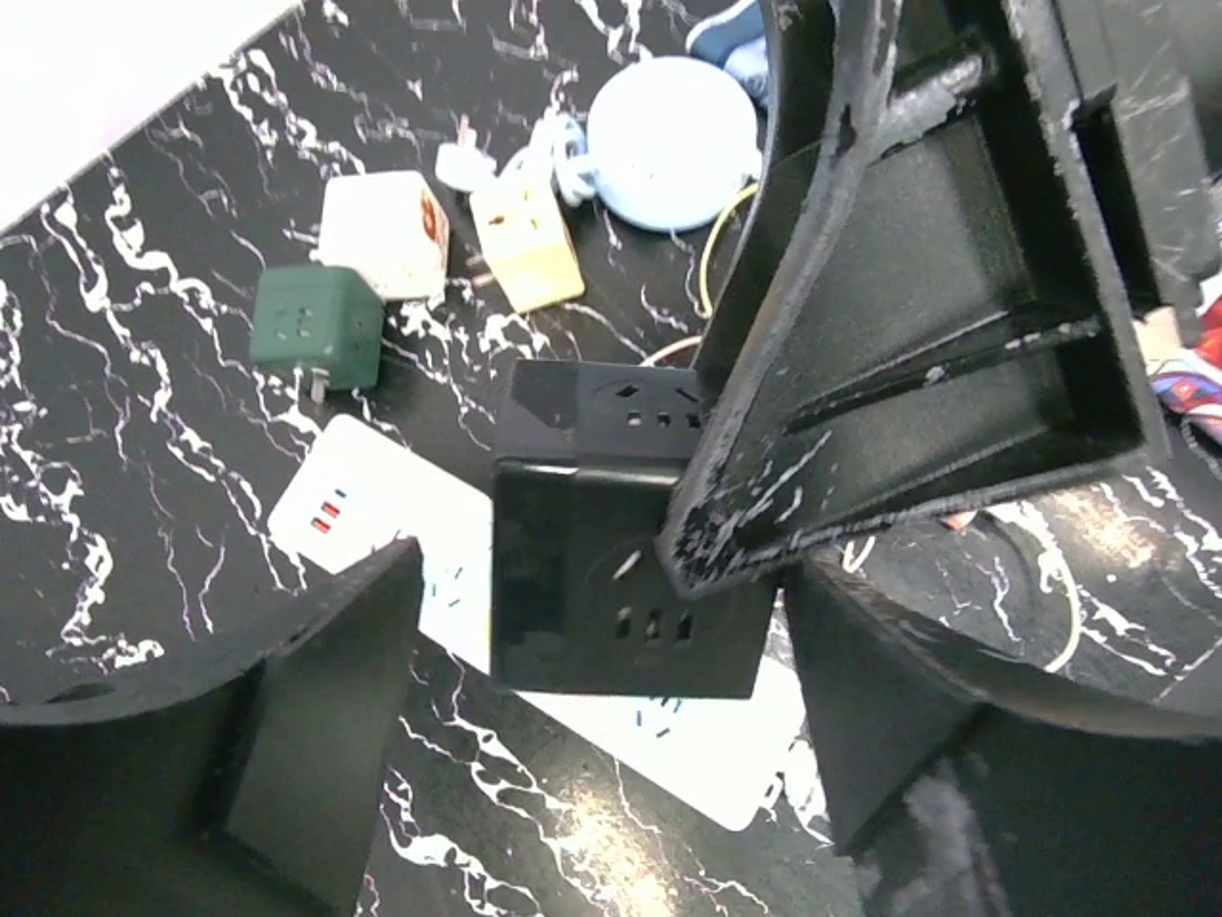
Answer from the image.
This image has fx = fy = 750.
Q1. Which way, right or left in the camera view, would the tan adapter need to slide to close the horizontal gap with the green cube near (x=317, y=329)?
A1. Left

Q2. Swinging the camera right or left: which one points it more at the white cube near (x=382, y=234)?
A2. Left

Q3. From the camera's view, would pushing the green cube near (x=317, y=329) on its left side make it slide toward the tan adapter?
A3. Yes

